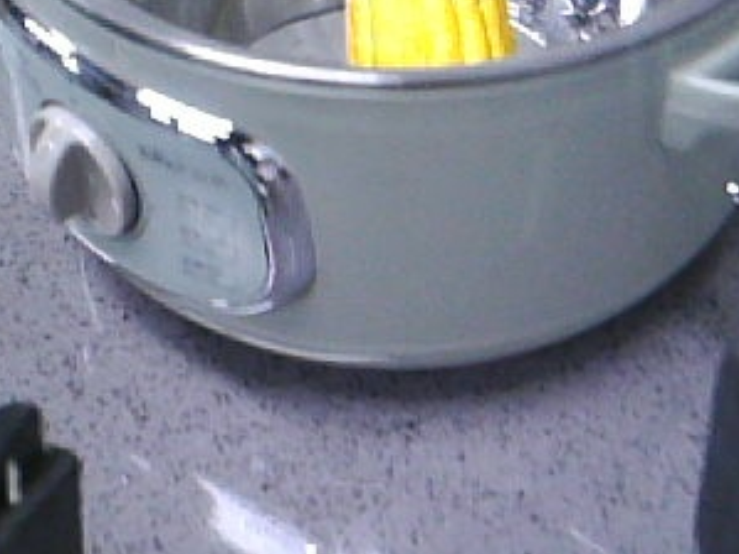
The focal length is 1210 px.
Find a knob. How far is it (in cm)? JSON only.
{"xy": [77, 176], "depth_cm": 32.2}
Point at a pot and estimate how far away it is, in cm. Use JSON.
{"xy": [342, 213], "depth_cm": 30.0}
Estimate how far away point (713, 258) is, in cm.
40.9
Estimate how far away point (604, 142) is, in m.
0.297
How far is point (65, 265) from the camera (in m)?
0.415
